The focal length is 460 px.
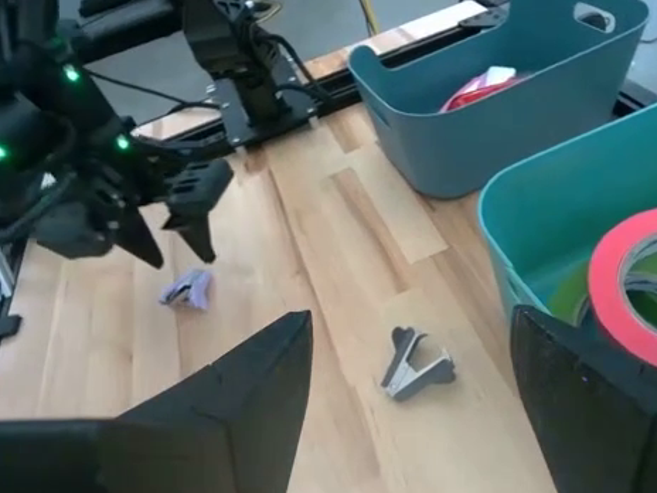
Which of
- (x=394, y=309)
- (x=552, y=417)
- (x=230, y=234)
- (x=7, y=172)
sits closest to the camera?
(x=552, y=417)

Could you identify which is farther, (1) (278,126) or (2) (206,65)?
(1) (278,126)

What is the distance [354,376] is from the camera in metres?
0.373

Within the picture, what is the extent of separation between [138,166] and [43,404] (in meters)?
0.245

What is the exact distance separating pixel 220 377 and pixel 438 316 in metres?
0.336

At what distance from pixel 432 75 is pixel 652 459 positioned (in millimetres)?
550

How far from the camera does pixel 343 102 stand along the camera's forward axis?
652mm

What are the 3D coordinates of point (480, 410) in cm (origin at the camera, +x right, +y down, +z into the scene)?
(11.1, 11.9, 32.5)

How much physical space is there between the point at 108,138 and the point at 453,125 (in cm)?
27.6

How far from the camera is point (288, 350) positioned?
8.2 cm

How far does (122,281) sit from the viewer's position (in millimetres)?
534

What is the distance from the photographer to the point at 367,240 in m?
0.469

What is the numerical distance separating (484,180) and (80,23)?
0.991 m

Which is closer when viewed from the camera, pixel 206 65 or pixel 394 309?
pixel 394 309

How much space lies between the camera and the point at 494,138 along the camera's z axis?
0.414m

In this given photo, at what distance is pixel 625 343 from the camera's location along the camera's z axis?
0.264m

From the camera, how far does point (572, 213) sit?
35.3cm

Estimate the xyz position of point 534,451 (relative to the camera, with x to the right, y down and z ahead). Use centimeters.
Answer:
(13.9, 13.8, 29.6)

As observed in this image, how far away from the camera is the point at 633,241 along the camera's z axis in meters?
0.293

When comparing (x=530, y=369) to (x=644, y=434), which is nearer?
(x=644, y=434)

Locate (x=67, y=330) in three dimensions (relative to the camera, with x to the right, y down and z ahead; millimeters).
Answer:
(-272, 88, 505)

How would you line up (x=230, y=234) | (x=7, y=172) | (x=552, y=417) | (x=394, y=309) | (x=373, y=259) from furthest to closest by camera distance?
(x=230, y=234) > (x=373, y=259) > (x=394, y=309) > (x=7, y=172) > (x=552, y=417)

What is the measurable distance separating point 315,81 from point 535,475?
56.1 cm
